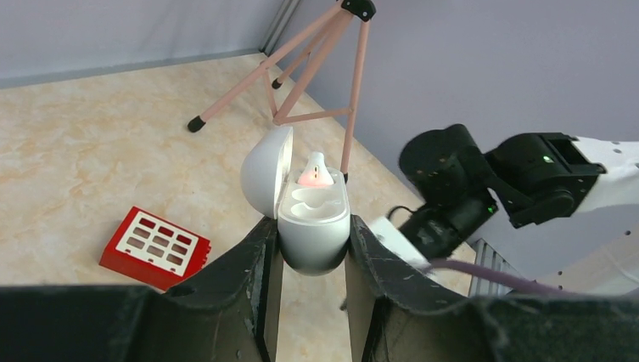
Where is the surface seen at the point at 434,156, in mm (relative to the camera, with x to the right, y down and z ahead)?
(102, -22, 329)

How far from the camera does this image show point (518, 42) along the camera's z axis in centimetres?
72.1

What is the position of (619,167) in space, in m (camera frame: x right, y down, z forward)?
(0.273, -0.012, 0.335)

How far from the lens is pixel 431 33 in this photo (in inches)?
30.89

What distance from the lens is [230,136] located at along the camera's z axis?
0.633 m

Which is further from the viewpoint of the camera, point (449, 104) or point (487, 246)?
point (487, 246)

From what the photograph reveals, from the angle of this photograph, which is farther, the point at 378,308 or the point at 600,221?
the point at 600,221

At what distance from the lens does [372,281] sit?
91mm

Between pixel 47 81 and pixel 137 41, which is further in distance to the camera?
pixel 137 41

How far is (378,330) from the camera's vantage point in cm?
8.4

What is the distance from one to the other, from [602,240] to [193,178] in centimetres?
84.1

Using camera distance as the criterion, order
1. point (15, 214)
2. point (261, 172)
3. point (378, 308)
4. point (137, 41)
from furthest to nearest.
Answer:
point (137, 41) > point (15, 214) > point (261, 172) > point (378, 308)

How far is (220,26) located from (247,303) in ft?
2.607

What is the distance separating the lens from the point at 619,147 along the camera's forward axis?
356 millimetres

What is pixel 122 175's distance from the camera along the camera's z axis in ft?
1.525

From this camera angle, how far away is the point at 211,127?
62.2 centimetres

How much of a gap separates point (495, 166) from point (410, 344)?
0.350 metres

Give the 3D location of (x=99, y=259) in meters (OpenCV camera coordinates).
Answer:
(-0.234, 0.084, 0.384)

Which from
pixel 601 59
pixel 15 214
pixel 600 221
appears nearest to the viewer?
pixel 15 214

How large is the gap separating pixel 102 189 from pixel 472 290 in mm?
681

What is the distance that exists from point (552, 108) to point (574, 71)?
0.249ft

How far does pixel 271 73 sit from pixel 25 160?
56.1 centimetres

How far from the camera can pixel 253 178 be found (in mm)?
121
